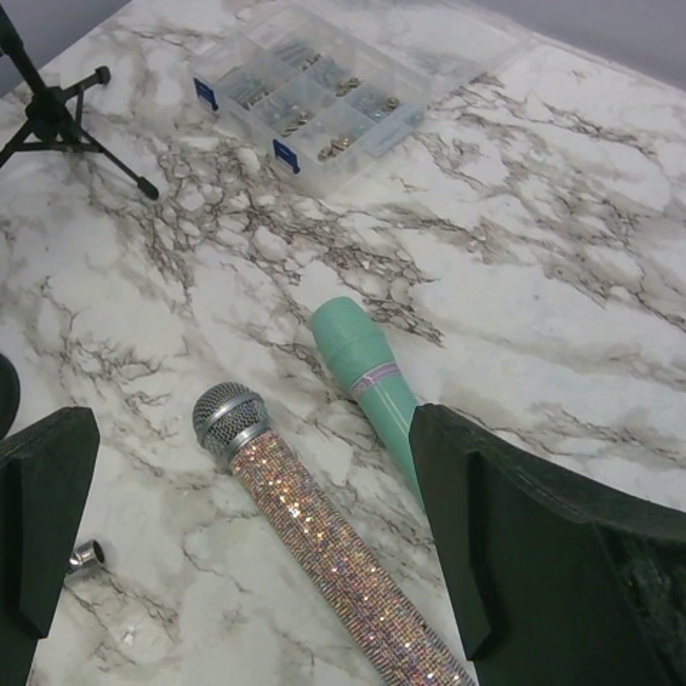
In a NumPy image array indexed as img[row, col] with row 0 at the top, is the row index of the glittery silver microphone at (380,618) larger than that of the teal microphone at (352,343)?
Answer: yes
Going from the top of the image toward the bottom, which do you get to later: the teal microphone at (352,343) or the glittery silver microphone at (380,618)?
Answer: the glittery silver microphone
